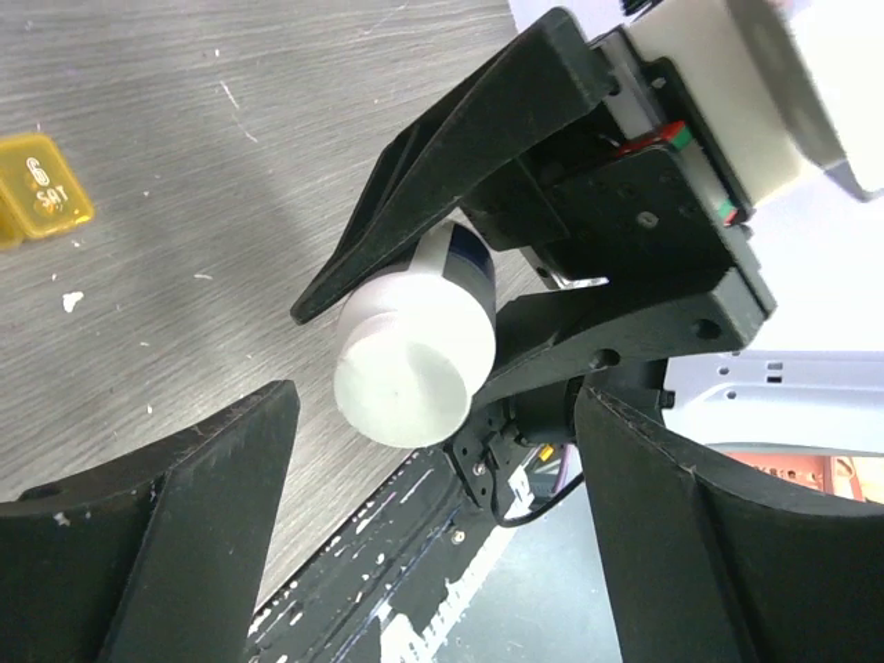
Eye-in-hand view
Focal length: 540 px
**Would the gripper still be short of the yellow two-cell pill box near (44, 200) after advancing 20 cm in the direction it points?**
nope

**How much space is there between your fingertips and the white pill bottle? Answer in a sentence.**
Distance is 2 cm.

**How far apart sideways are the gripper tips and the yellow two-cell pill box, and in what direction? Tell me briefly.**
Maybe 17 cm left.

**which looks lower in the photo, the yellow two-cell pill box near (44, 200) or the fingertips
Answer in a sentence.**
In the photo, the fingertips appear lower than the yellow two-cell pill box near (44, 200).

